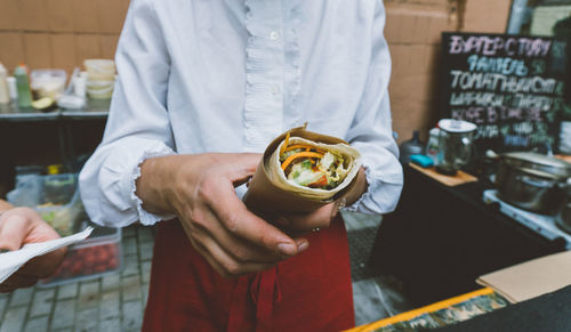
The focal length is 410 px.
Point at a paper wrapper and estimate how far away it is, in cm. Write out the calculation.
Position in the image: (295, 194)
Edge pixels: (243, 200), (359, 153)
Apparent size = √((359 - 243)² + (200 - 153)²) = 125 px
Real size ≈ 14.4 cm
Depth = focal length · real size / apparent size = 410 · 14.4 / 125 = 47.2 cm
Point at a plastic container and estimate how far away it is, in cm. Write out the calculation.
Position in the image: (89, 258)
Edge pixels: (40, 286), (120, 237)
Apparent size = √((120 - 40)² + (286 - 237)²) = 94 px
Real size ≈ 30.9 cm
Depth = focal length · real size / apparent size = 410 · 30.9 / 94 = 134.8 cm
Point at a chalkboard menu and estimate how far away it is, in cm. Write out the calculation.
Position in the image: (505, 88)
Edge pixels: (442, 46), (559, 121)
Apparent size = √((559 - 442)² + (121 - 46)²) = 139 px
Real size ≈ 59.6 cm
Depth = focal length · real size / apparent size = 410 · 59.6 / 139 = 175.8 cm
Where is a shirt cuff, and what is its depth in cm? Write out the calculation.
Position in the image: (134, 178)
Edge pixels: (145, 225), (151, 150)
Apparent size = √((151 - 145)² + (225 - 150)²) = 75 px
Real size ≈ 10.8 cm
Depth = focal length · real size / apparent size = 410 · 10.8 / 75 = 59.0 cm
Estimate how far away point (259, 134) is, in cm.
63.2
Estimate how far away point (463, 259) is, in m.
1.081
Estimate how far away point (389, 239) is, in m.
1.360
